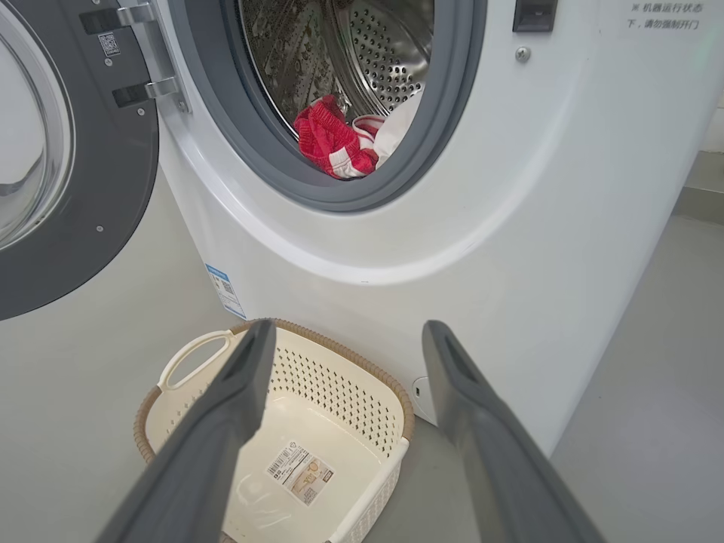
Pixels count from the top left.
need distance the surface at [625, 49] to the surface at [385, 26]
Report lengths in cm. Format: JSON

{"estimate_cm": 56.1}

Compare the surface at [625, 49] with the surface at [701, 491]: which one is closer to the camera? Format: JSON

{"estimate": "surface at [625, 49]"}

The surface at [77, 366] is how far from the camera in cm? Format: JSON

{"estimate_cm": 67.7}

